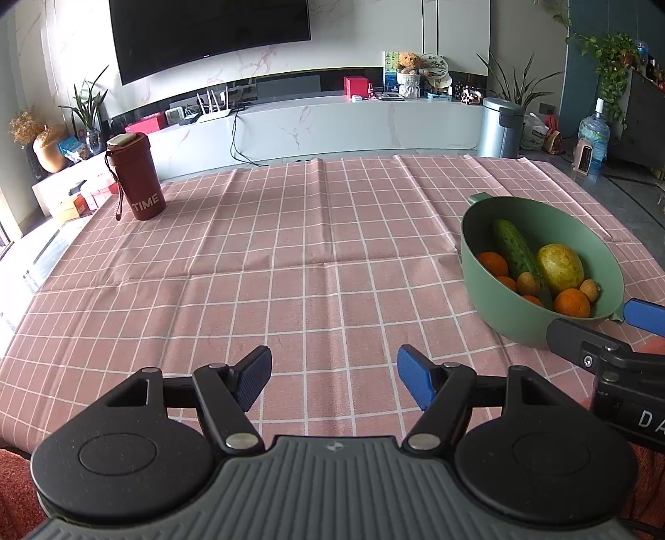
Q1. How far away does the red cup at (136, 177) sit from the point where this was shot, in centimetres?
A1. Maybe 45.4 cm.

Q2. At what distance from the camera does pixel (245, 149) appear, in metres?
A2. It's about 1.664 m away.

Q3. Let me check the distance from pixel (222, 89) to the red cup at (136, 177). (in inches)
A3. Around 61.7 in.

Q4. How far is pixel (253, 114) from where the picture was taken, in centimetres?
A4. Maybe 153.2 cm.

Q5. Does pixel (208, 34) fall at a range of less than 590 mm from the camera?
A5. no

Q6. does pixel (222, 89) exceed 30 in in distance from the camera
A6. yes

